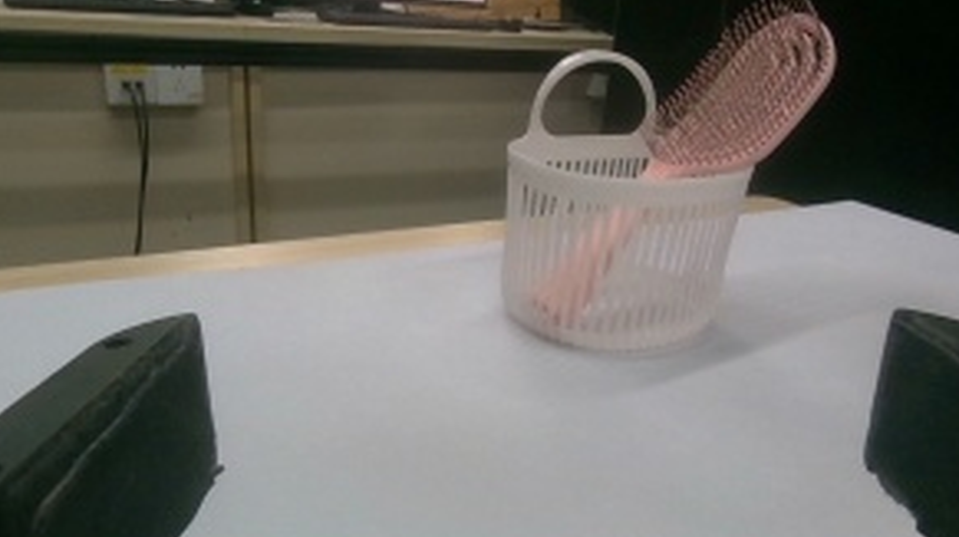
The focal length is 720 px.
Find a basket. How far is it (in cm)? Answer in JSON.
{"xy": [621, 235], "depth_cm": 33.8}
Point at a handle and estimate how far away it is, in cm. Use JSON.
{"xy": [591, 57], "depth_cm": 38.8}
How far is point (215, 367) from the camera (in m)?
0.328
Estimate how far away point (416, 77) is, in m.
1.613
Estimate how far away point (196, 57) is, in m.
1.315
